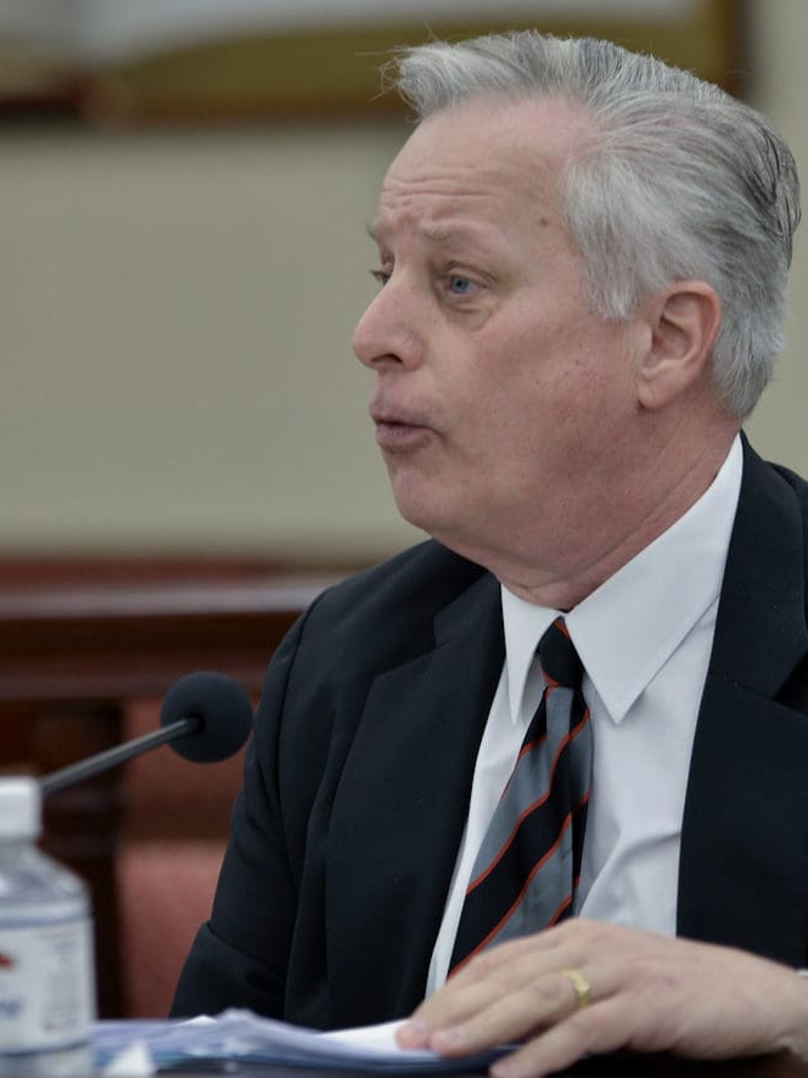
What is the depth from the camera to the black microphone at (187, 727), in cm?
373.1
